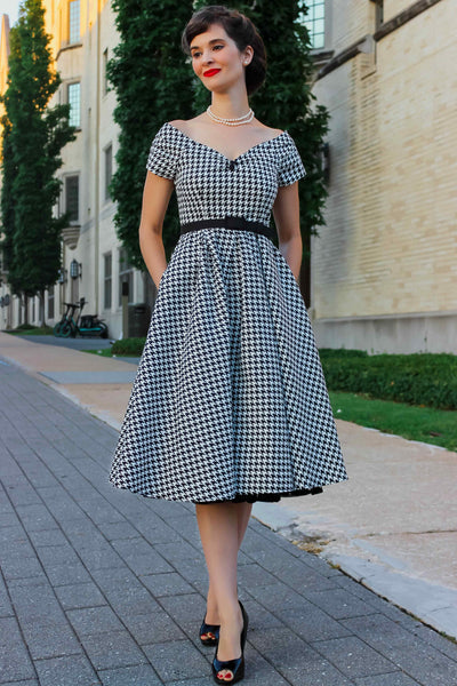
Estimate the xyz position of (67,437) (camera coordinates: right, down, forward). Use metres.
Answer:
(-1.48, 0.87, 7.98)

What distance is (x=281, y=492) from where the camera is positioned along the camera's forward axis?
9.25ft

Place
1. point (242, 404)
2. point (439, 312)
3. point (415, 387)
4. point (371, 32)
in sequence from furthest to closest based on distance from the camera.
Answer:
1. point (371, 32)
2. point (439, 312)
3. point (415, 387)
4. point (242, 404)

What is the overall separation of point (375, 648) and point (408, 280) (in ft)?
42.0

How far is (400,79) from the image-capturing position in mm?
15977

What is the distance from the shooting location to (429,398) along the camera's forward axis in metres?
10.0

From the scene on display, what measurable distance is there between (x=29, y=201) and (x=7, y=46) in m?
36.5

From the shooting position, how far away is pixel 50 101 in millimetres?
44906

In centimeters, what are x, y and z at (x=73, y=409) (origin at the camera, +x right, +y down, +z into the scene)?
(-178, 77, 997)

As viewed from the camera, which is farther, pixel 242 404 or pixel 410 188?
pixel 410 188

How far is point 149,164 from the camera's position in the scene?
3.16 metres

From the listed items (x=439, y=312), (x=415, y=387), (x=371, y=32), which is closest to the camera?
(x=415, y=387)

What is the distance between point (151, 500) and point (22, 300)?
148 feet

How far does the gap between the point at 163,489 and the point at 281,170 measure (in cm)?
125

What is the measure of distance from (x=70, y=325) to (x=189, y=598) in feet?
96.7

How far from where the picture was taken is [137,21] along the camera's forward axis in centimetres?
1900

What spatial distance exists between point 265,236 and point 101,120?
33.5 m

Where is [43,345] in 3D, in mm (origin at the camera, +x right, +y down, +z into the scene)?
(-5024, 78, 23547)

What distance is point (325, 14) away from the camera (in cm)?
1861

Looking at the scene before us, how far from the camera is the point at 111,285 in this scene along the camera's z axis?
33906 mm

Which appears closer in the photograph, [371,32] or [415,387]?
[415,387]

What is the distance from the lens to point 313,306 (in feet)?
62.3
